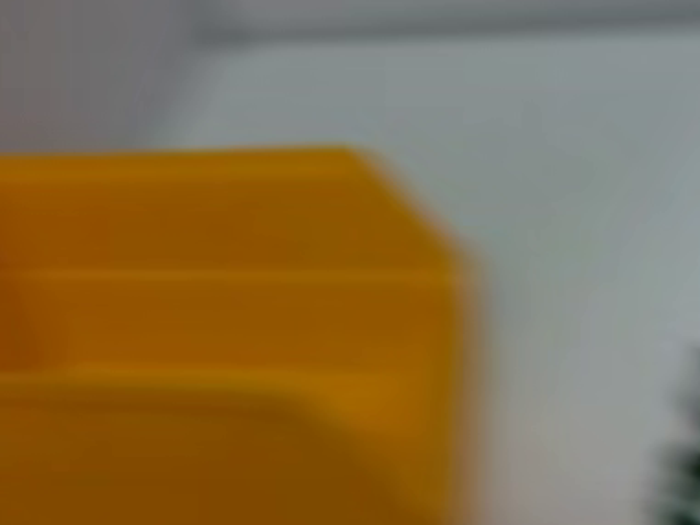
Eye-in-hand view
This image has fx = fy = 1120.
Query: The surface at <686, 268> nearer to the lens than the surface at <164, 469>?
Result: No
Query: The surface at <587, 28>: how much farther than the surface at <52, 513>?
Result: Approx. 31.1 centimetres
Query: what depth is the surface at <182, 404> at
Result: Approx. 38.0 centimetres
